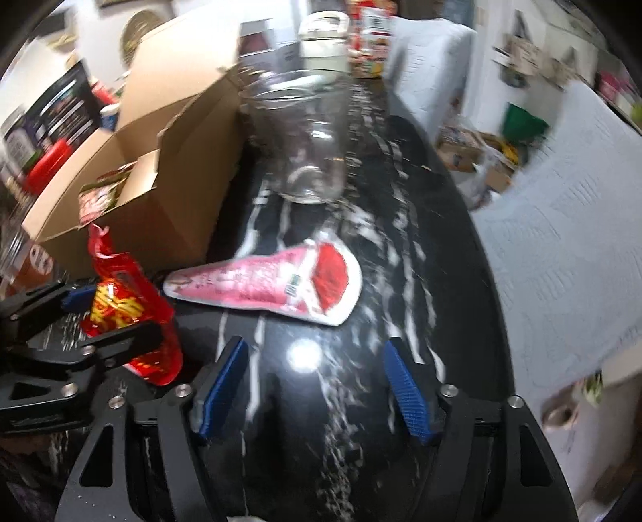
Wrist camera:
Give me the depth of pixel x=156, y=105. approx. 24.9 centimeters
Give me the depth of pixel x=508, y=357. approx. 13.5 centimeters
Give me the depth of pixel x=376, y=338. approx. 15.5 centimeters
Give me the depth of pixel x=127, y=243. approx. 15.8 centimeters
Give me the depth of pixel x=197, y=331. approx. 16.8 centimeters
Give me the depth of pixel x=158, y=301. approx. 11.9 centimeters
